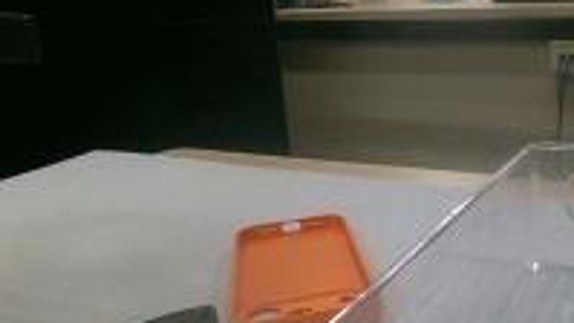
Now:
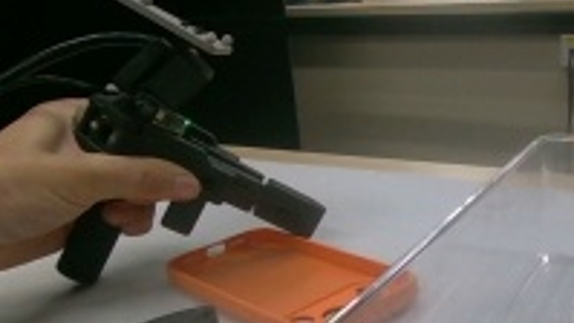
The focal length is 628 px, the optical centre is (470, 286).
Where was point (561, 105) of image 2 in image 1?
[550, 111]
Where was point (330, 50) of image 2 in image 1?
[320, 55]
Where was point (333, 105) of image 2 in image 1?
[323, 109]
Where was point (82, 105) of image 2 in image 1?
moved
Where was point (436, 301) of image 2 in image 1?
[424, 312]
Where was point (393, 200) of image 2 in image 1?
[382, 207]
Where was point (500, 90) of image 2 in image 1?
[490, 96]
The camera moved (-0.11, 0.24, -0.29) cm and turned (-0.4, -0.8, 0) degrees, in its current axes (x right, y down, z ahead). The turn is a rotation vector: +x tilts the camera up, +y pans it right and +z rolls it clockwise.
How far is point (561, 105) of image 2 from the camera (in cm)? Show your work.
Same point in image 1: (550, 111)
Lens distortion: small
Without the rotation = (550, 111) rotated by (0.4, 0.8, 0) degrees = (559, 106)
Parallax in x = 559 - 561 = -2 px, too small to triangulate
Depth by eye ≈ 151.8 cm
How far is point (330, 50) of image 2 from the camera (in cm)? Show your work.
Same point in image 1: (320, 55)
Lens distortion: small
Without the rotation = (320, 55) rotated by (0.4, 0.8, 0) degrees = (329, 51)
Parallax in x = 329 - 330 = -1 px, too small to triangulate
Depth by eye ≈ 166.1 cm
